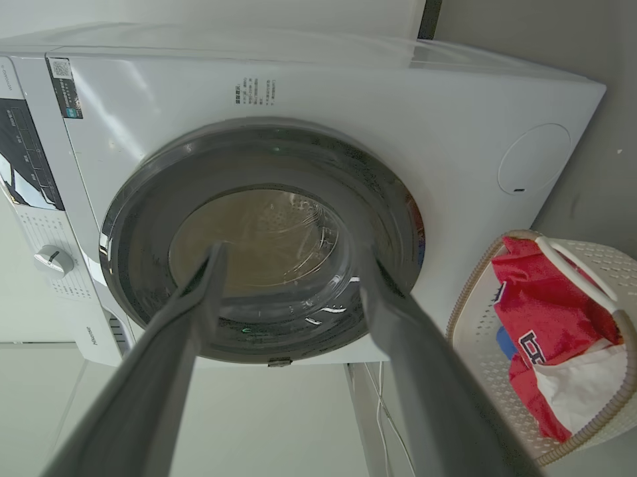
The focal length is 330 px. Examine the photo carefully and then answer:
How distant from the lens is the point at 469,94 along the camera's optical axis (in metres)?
0.426

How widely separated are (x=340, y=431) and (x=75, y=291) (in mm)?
1169

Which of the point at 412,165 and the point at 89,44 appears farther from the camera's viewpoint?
the point at 412,165

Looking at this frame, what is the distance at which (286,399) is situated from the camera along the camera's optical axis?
1390 mm

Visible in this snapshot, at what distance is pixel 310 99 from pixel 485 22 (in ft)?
1.906

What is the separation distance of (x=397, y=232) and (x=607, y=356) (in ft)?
0.941

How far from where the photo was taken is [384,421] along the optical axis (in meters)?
1.313

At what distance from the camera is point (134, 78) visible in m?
0.341

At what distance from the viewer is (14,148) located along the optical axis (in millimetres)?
375

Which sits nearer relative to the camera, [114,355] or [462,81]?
[462,81]

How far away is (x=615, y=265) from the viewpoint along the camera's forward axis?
40.5cm

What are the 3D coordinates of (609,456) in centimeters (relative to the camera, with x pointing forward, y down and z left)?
(48.7, 31.4, -41.9)

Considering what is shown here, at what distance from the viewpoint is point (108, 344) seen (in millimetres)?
600

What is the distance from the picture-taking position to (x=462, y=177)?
0.499m

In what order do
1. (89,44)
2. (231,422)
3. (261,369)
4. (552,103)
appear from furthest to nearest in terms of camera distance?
(261,369)
(231,422)
(552,103)
(89,44)

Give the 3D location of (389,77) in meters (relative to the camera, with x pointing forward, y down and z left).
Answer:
(0.393, -0.190, -0.083)

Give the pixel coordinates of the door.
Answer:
(262,232)

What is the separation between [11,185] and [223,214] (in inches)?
11.65
